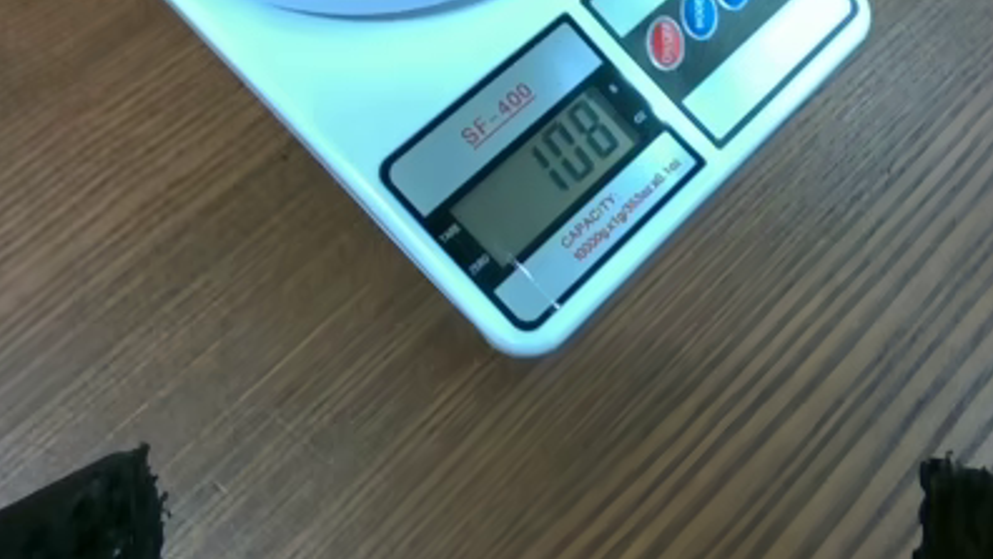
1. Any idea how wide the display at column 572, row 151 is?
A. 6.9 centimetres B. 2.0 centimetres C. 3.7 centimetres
B. 2.0 centimetres
